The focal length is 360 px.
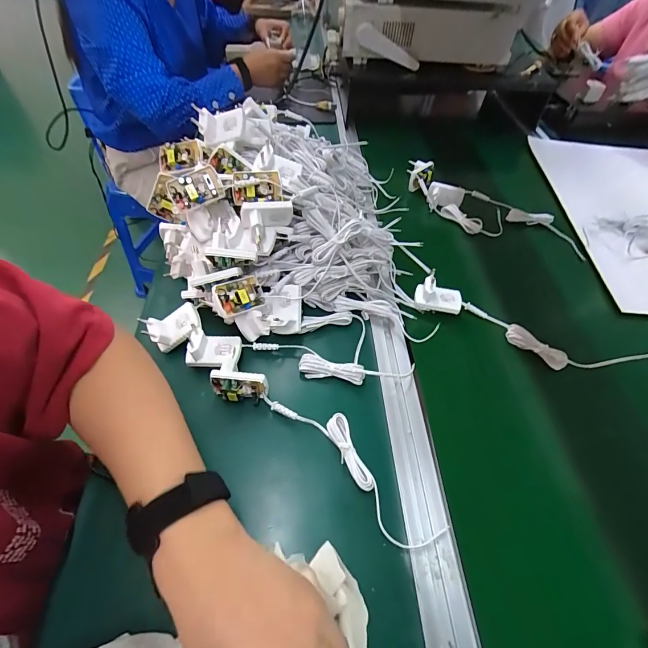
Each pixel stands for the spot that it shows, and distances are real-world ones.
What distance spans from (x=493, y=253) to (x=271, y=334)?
0.502 m

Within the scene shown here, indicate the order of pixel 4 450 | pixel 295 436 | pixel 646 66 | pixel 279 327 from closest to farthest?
pixel 4 450 < pixel 295 436 < pixel 279 327 < pixel 646 66

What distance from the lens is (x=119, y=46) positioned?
771 millimetres

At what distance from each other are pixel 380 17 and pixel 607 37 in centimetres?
75.7

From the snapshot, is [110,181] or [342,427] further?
[110,181]

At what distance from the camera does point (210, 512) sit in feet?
0.829

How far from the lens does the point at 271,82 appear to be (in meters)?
0.879

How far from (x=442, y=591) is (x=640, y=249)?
61.3cm

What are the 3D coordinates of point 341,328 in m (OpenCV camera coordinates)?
(0.022, 0.005, 0.468)

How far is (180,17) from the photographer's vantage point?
103.2cm

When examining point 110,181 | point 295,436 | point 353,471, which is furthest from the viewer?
point 110,181

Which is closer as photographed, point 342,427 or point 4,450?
point 4,450

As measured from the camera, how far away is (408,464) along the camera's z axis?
37.0cm

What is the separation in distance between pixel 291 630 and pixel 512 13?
1.045 meters

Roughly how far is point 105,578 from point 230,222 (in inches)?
14.66

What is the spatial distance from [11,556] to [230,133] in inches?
18.38

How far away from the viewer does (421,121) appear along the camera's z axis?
118.9 centimetres

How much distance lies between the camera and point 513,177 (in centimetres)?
90.0

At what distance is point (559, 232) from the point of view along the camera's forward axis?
63.8 cm

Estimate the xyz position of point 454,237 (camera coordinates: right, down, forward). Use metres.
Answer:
(0.245, -0.162, 0.681)

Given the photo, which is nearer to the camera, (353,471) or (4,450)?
(4,450)

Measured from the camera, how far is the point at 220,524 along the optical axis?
0.251 metres

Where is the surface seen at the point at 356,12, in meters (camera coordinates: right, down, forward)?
(0.064, -0.621, 0.725)
